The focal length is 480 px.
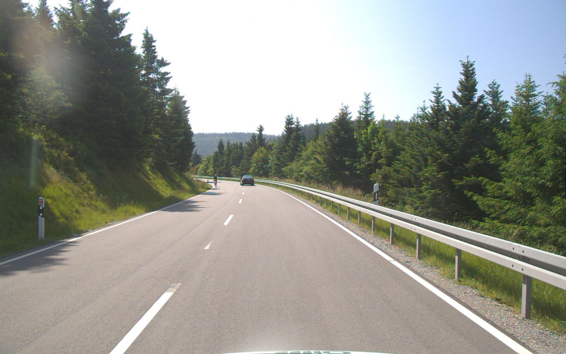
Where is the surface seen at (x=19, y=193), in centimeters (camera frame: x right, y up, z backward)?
(-884, -62, -1565)

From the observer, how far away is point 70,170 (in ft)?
75.6

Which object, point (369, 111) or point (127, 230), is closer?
point (127, 230)

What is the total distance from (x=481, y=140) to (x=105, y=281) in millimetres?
24180

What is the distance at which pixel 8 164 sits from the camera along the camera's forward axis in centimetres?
1817

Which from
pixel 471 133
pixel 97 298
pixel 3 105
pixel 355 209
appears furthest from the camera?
pixel 471 133

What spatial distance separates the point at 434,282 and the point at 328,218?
10.3m

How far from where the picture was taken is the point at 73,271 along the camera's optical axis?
309 inches

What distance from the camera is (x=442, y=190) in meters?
27.7

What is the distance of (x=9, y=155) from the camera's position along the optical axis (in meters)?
18.9

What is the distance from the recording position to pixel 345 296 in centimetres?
609

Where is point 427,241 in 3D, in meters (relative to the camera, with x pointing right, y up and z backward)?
(2.89, -1.33, -9.85)

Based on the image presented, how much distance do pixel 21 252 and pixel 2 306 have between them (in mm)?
5223

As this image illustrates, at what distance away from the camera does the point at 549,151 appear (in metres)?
14.9

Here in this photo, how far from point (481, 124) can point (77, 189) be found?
21.4m

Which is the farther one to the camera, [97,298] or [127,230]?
[127,230]

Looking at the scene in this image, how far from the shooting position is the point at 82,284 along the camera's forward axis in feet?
22.3

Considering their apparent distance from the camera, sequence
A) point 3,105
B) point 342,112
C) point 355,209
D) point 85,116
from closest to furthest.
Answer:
point 355,209, point 3,105, point 85,116, point 342,112

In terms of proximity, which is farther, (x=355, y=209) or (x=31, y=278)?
(x=355, y=209)

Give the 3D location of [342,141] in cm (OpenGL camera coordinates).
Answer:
(588, 333, -5095)

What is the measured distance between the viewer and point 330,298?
604 centimetres

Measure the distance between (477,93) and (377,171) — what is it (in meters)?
18.8

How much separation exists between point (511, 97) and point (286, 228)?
17.5 metres
